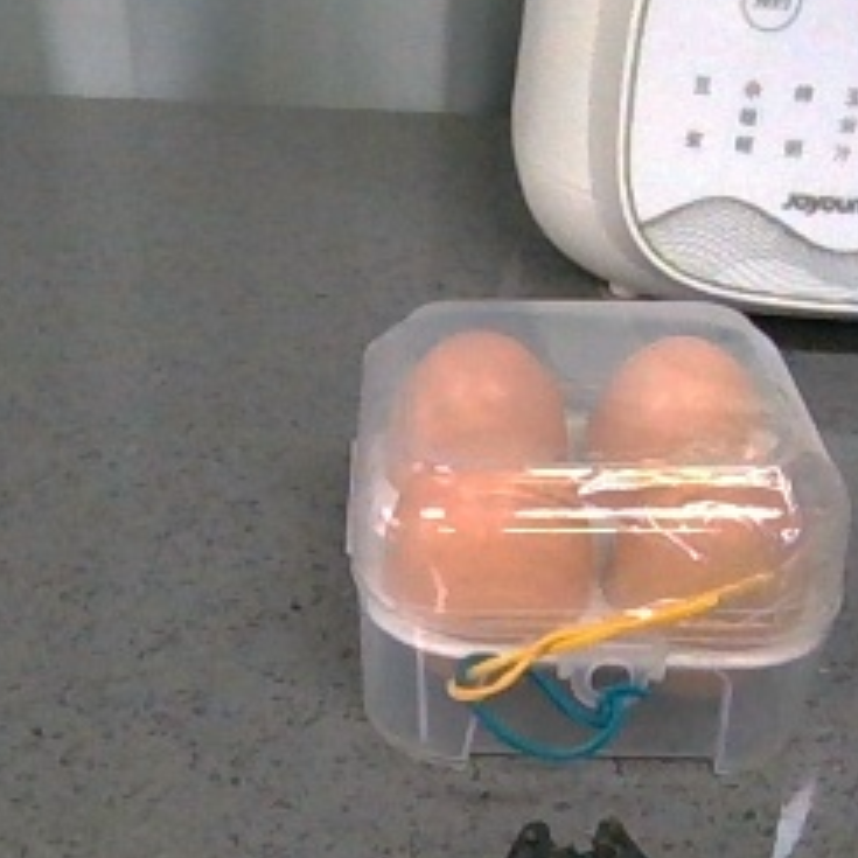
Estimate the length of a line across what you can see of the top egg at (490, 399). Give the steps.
Physical size ≈ 3.7 cm
Edge pixels: (400, 399), (562, 399)
Size in the image = 562 - 400 = 162 px
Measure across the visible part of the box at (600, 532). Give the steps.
Physical size ≈ 10.0 cm
Edge pixels: (348, 523), (845, 541)
Size in the image = √((845 - 348)² + (541 - 523)²) = 497 px
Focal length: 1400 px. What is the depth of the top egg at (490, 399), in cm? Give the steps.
Distance from the camera = focal length · physical size / size in the image = 1400 · 3.7 / 162 = 32.0 cm
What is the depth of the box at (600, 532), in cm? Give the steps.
Distance from the camera = focal length · physical size / size in the image = 1400 · 10.0 / 497 = 28.2 cm
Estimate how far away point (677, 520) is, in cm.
27.3
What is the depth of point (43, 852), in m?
0.270
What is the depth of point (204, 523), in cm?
37.0
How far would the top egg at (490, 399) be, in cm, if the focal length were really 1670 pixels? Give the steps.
Distance from the camera = focal length · physical size / size in the image = 1670 · 3.7 / 162 = 38.1 cm
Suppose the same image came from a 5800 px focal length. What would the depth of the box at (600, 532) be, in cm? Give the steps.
Distance from the camera = focal length · physical size / size in the image = 5800 · 10.0 / 497 = 116.7 cm
